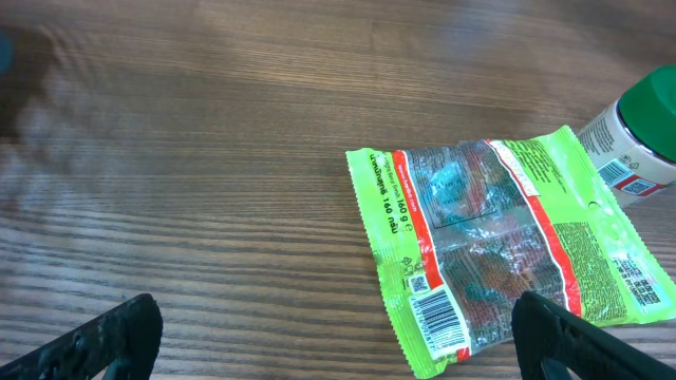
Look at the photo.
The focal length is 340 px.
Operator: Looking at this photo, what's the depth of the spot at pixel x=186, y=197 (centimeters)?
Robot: 21.7 cm
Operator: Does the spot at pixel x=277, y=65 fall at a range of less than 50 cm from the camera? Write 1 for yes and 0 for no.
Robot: 1
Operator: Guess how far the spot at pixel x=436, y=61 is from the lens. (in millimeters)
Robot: 325 mm
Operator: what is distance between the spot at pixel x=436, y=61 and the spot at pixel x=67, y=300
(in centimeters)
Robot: 33.1 cm
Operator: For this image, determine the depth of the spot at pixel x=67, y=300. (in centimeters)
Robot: 17.8 cm
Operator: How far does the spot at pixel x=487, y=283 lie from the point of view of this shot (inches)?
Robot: 7.6 in
